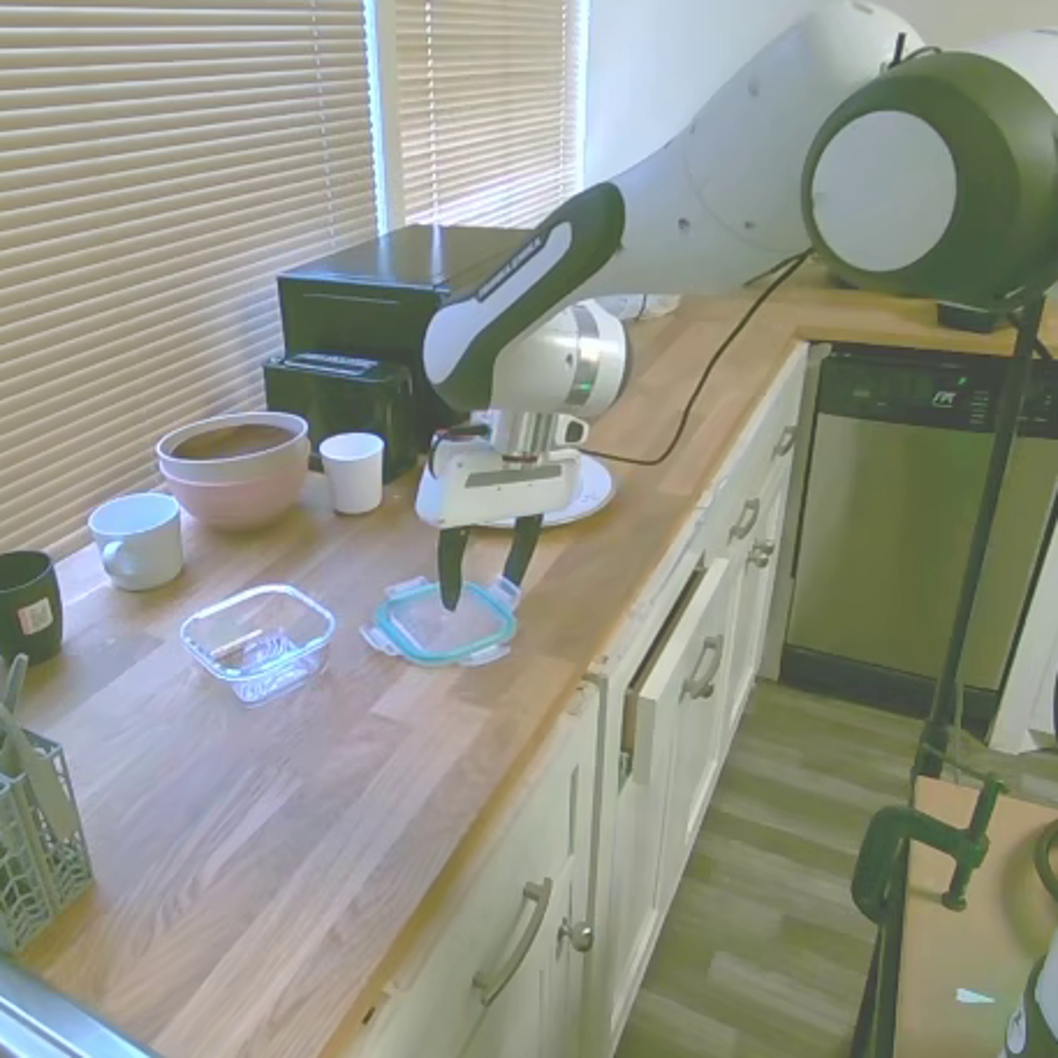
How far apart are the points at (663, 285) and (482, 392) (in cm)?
18.1
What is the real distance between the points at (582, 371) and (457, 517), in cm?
19.5
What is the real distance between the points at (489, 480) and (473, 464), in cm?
3.5
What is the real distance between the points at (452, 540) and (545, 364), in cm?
22.4
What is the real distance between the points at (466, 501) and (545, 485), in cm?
11.1
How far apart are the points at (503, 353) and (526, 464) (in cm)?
20.4
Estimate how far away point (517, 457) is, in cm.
89.0
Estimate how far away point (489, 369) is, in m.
0.73
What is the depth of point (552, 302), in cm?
64.7
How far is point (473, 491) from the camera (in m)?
0.88
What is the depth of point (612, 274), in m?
0.61
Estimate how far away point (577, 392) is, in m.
0.77
